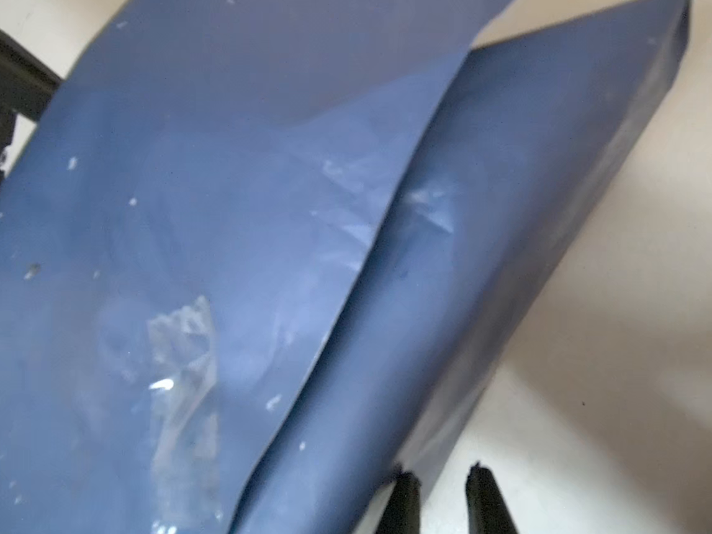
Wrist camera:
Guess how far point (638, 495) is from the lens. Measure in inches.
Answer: 4.3 in.
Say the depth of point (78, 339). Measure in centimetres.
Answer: 12.0 cm.
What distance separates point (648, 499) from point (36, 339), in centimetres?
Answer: 17.2 cm.
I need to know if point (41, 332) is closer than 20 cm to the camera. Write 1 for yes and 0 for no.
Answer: 1
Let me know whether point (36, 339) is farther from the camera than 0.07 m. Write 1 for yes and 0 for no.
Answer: 1
